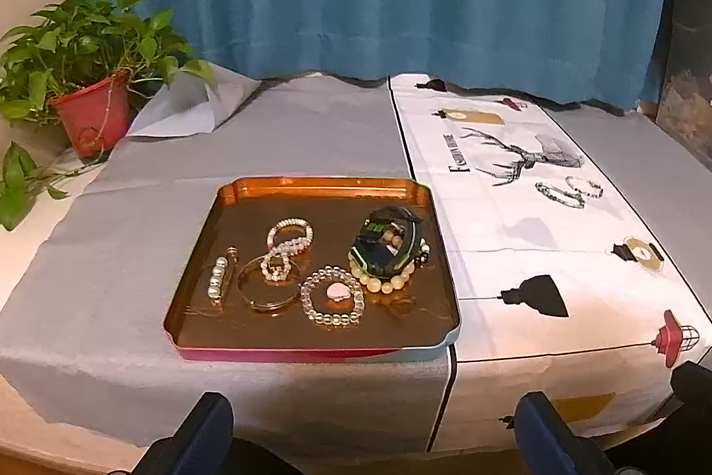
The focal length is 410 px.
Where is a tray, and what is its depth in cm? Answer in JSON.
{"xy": [410, 324], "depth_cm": 34.6}
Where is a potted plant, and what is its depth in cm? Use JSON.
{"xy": [73, 70], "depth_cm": 45.8}
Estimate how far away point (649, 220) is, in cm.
47.9
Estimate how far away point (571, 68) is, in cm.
67.8
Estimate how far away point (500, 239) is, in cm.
43.2
